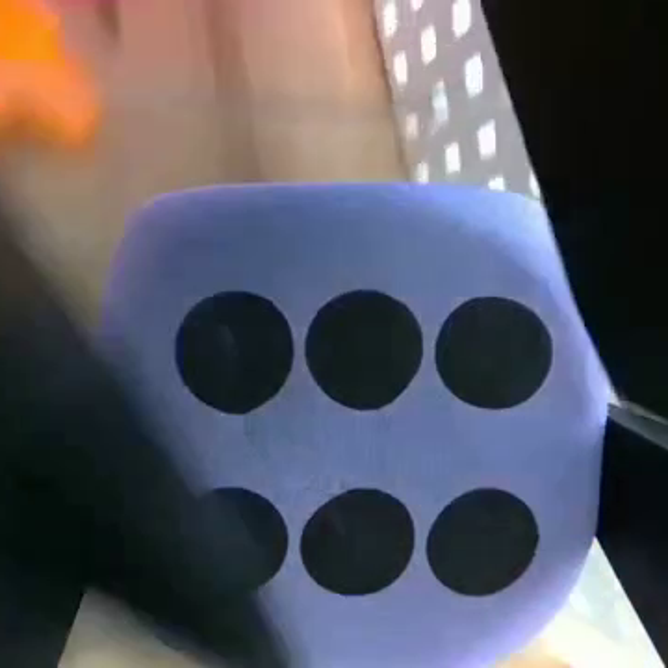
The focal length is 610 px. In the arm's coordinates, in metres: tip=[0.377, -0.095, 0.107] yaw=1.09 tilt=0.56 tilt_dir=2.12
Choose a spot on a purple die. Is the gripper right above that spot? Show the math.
Purple die: pixel (349, 446)
Going straight down, the gripper lands at: (357, 434)
Offset right in the image ≈ -0.008 m
Offset up in the image ≈ -0.001 m
Image right, in the arm's axes = (cos(yaw), sin(yaw)) = (cos(1.09), sin(1.09)) = (0.462, 0.887)
Image up, in the arm's axes = (-sin(yaw), cos(yaw)) = (-0.887, 0.462)
Move = offset right * image right + offset up * image up = -0.008 * (0.462, 0.887) + (-0.001) * (-0.887, 0.462) = (-0.003, -0.008) m
Goal = tip + move = (0.377, -0.095) + (-0.003, -0.008) = (0.374, -0.103) m
Length of the move = sqrt((-0.003)^2 + (-0.008)^2) = 0.009 m
Lined up (within 0.02 m)? 0.009 < 0.02, so yes
